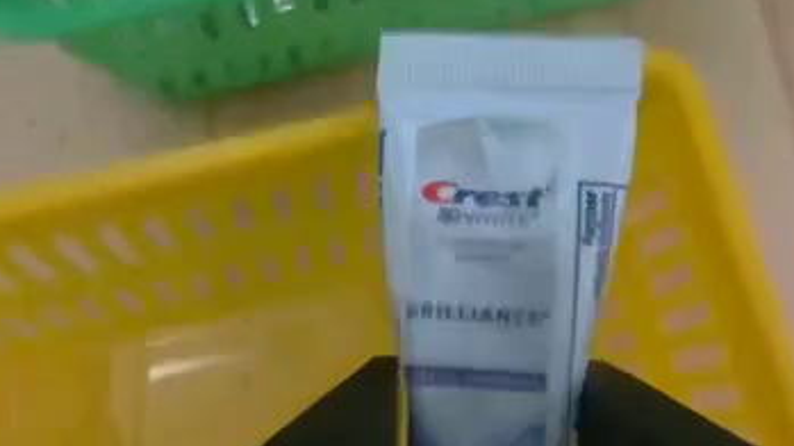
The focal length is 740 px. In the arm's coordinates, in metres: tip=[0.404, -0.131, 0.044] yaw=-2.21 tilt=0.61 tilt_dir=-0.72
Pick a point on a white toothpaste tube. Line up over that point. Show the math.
White toothpaste tube: at (494, 278)
Where the gripper would land: (501, 383)
Offset right in the image ≈ -0.003 m
Offset up in the image ≈ 0.011 m
Image right, in the arm's axes = (cos(yaw), sin(yaw)) = (cos(-2.21), sin(-2.21)) = (-0.597, -0.803)
Image up, in the arm's axes = (-sin(yaw), cos(yaw)) = (0.803, -0.597)
Move = offset right * image right + offset up * image up = -0.003 * (-0.597, -0.803) + 0.011 * (0.803, -0.597) = (0.011, -0.004) m
Goal = tip + move = (0.404, -0.131) + (0.011, -0.004) = (0.415, -0.135) m
Distance to move = sqrt(0.011^2 + (-0.004)^2) = 0.012 m
Lined up before the move (within 0.02 m)? 0.012 < 0.02, so yes
